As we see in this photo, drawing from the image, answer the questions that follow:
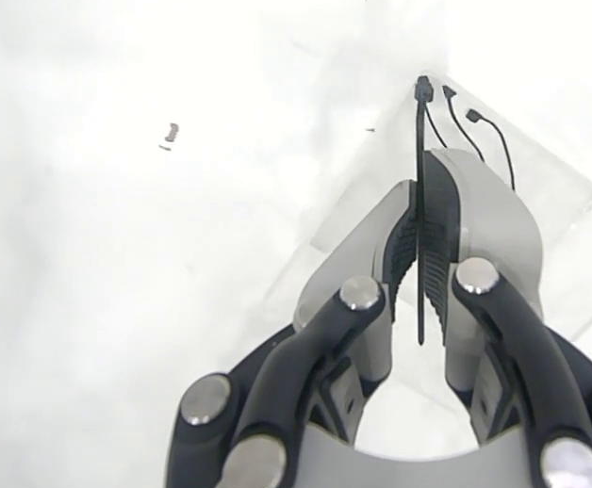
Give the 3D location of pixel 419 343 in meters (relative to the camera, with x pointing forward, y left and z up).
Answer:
(0.191, -0.057, -0.044)

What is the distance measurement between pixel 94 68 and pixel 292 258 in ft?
0.333

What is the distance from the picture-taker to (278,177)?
0.172 meters

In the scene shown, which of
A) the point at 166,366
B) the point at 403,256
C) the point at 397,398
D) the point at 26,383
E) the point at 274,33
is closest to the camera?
the point at 403,256

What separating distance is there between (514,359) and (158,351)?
18.8 centimetres

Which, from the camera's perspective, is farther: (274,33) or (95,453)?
(95,453)

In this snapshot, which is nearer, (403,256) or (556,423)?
(556,423)

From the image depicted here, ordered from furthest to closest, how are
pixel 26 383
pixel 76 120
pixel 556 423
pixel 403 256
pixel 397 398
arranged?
pixel 26 383, pixel 397 398, pixel 76 120, pixel 403 256, pixel 556 423

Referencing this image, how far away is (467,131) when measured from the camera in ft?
0.465

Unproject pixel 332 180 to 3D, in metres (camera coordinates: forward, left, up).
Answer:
(0.166, -0.015, 0.026)

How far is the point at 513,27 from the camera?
120 millimetres

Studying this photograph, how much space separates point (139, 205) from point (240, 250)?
4.3 cm

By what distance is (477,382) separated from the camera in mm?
89

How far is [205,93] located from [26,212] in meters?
0.094

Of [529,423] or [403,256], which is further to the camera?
[403,256]

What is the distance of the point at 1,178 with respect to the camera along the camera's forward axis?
8.09 inches

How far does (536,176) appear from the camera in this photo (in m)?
0.142

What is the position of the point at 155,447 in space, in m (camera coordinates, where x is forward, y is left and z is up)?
(0.261, 0.063, -0.098)

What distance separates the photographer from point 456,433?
0.213m

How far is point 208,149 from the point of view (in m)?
0.175

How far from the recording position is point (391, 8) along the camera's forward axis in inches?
5.13

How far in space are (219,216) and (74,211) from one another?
59 mm

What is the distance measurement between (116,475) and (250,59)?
23.0 centimetres
